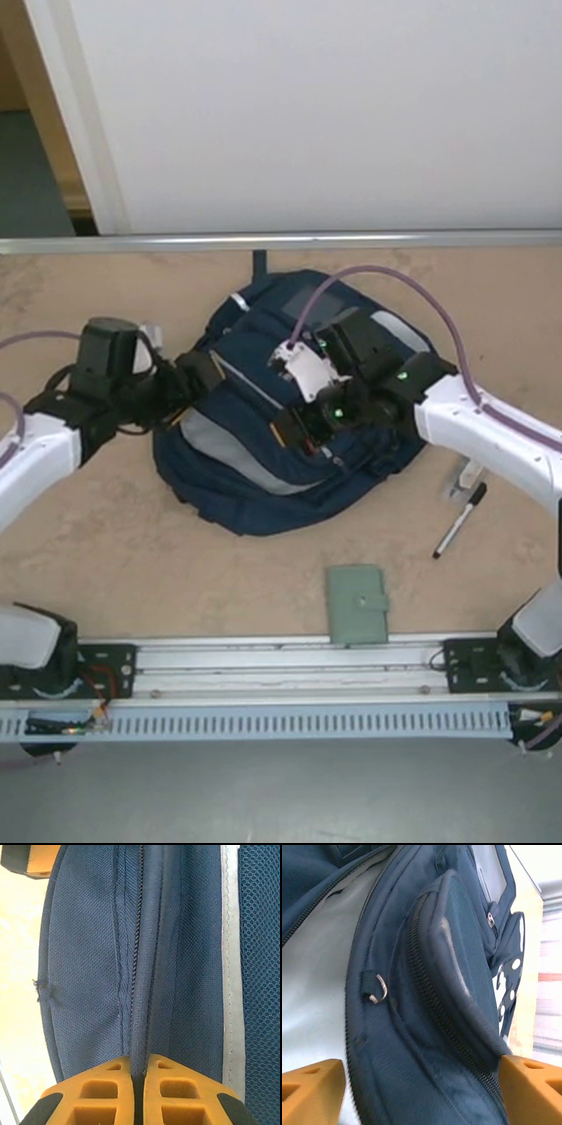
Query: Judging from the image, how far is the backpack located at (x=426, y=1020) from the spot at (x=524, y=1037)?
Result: 579 mm
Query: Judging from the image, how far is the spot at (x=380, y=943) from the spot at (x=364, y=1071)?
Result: 56 mm
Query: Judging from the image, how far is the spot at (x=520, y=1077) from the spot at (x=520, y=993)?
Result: 536 mm
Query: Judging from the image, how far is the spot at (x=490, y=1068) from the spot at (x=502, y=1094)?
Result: 11 mm
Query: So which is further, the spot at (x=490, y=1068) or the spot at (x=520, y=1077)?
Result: the spot at (x=490, y=1068)
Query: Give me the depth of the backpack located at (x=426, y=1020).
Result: 99 mm
